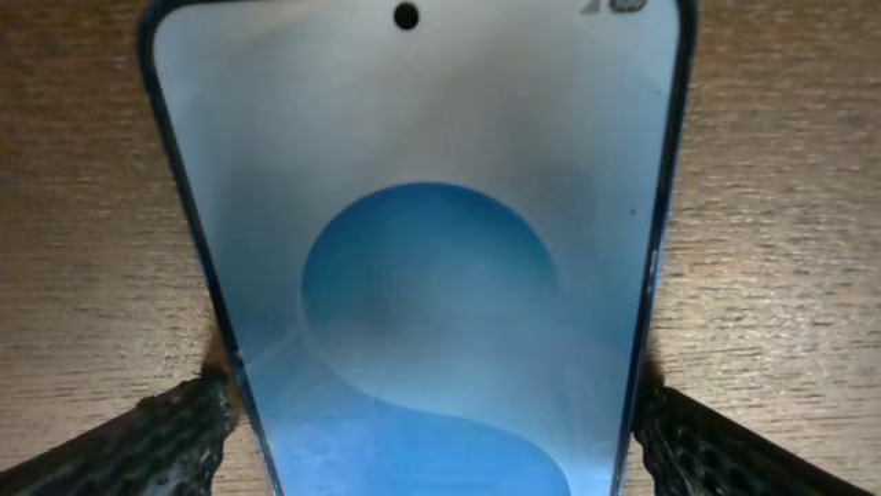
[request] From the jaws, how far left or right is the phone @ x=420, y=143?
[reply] left: 0.2 cm
